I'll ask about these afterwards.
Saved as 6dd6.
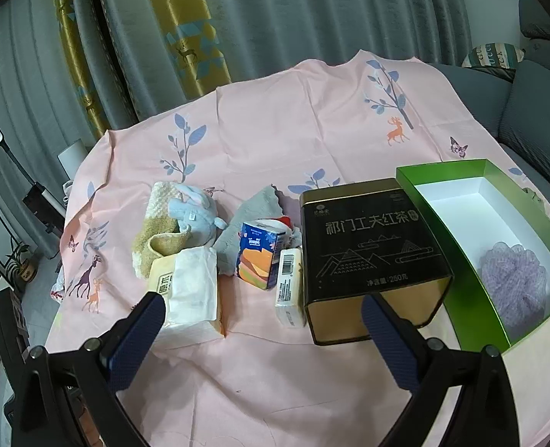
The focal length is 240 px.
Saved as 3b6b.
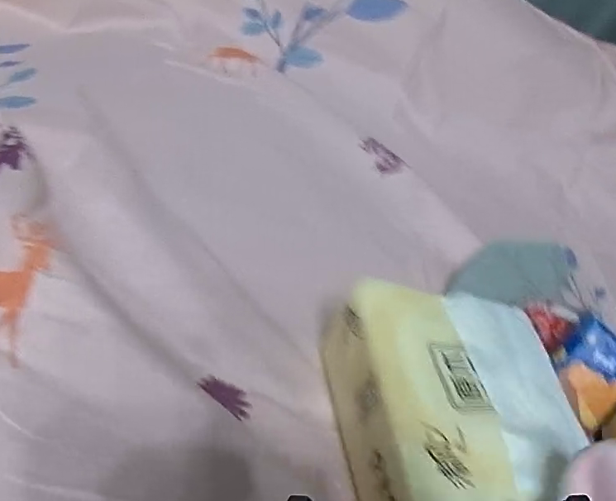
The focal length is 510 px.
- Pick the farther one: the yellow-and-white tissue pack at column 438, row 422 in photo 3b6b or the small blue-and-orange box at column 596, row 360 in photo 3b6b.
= small blue-and-orange box
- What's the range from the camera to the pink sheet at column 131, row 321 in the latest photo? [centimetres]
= 23.0
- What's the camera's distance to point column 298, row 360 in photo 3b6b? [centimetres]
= 25.7
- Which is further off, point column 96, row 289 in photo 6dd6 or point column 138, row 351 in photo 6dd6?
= point column 96, row 289 in photo 6dd6
